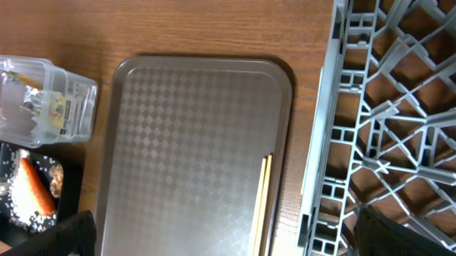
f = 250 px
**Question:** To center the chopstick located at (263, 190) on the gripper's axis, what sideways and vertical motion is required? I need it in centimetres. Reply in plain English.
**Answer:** The in-plane displacement from the gripper axis to the chopstick located at (263, 190) amounts to 4.7 centimetres right and 13.0 centimetres down.

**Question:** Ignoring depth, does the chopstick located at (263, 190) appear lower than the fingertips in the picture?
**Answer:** No.

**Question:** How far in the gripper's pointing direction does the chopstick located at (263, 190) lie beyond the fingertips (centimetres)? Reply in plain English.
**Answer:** The chopstick located at (263, 190) lies ahead of the gripper tips, along the gripper axis, by 20.6 centimetres.

